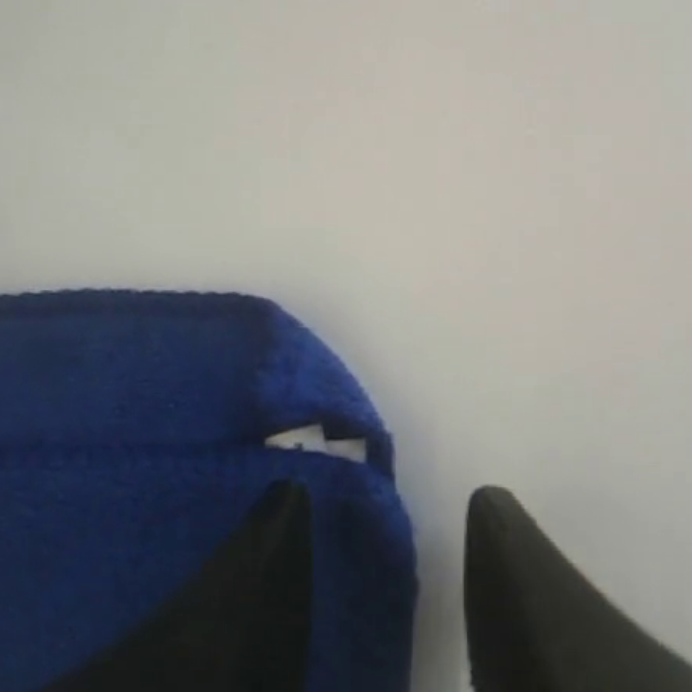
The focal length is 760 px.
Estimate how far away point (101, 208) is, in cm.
16.6
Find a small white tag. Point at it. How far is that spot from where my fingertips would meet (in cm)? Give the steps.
Where the fingertips would meet: pixel (382, 544), depth ≈ 12.0 cm
Small white tag: pixel (318, 444), depth ≈ 13.7 cm
Forward = object depth - fingertip depth = 13.7 - 12.0 = 1.7 cm
Right of the fingertips ≈ -1.2 cm
Down from the fingertips ≈ -1.3 cm
Total distance = √(forward² + right² + down²) = √(1.7² + (-1.2)² + (-1.3)²) = 2.5 cm
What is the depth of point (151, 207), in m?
0.163
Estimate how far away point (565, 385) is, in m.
0.139
